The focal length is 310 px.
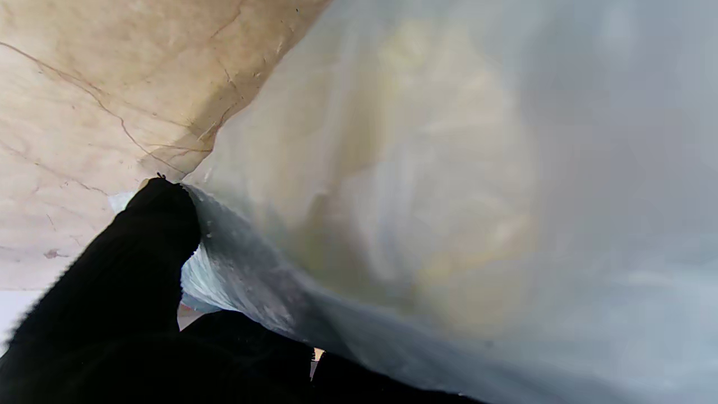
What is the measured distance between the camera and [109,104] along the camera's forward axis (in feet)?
0.36

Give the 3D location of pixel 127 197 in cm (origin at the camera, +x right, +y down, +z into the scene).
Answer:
(-14.2, -0.9, 19.3)

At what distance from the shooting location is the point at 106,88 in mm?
103

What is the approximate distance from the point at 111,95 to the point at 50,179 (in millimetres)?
99

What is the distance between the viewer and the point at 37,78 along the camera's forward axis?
95 millimetres

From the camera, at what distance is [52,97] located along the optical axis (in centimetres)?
10.4

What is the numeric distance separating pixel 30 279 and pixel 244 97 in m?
0.61

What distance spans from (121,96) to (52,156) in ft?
0.23

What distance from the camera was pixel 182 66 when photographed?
0.10 metres

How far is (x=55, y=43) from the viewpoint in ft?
0.28

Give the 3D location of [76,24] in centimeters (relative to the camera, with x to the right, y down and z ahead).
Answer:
(-7.3, -4.9, 7.9)

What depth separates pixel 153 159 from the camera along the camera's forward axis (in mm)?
151

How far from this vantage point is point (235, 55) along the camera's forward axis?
0.09 metres

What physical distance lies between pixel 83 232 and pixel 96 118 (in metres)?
0.20

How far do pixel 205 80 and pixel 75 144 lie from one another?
0.261 ft

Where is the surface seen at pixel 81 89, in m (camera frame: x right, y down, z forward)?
(-0.091, -0.041, 0.102)

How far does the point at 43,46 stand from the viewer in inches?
3.32

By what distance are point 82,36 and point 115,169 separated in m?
0.09
